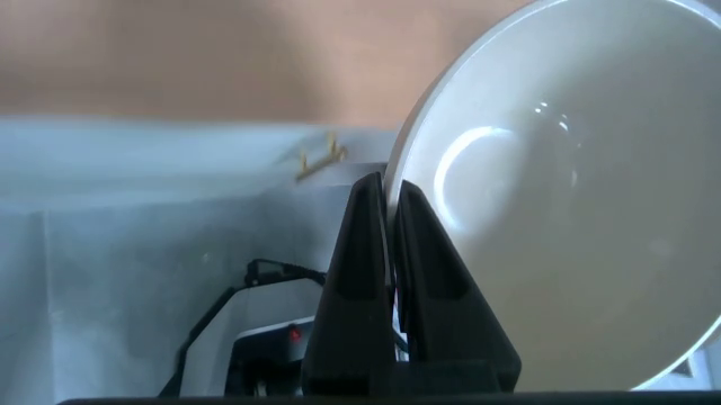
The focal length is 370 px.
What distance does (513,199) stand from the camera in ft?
0.586

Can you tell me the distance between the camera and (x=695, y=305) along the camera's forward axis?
0.490ft

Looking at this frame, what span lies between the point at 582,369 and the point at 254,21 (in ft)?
1.012

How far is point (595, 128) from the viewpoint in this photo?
0.541 feet

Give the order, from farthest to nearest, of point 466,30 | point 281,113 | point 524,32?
point 466,30, point 281,113, point 524,32

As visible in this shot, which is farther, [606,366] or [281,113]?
[281,113]

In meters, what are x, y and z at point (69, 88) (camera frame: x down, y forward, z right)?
(-0.073, 0.221, -0.178)

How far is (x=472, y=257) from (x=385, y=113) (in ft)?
0.650

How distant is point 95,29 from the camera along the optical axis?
23.3cm

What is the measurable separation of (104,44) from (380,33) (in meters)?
0.223

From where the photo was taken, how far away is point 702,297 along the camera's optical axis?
0.150 meters

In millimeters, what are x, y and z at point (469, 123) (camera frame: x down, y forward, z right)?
(-37, 159, 47)

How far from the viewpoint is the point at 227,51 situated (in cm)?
27.3

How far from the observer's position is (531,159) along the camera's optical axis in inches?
6.89

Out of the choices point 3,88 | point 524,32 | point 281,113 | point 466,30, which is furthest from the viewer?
point 466,30

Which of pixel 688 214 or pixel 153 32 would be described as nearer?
pixel 688 214

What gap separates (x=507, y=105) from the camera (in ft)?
0.523

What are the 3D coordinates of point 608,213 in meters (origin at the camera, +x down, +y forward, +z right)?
(0.002, 0.171, 0.116)

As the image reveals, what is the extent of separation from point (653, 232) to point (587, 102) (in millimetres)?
65

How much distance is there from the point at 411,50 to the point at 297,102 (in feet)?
0.460

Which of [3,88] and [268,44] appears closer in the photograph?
[3,88]

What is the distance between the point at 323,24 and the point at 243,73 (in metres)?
0.089

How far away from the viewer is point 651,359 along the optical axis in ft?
0.485
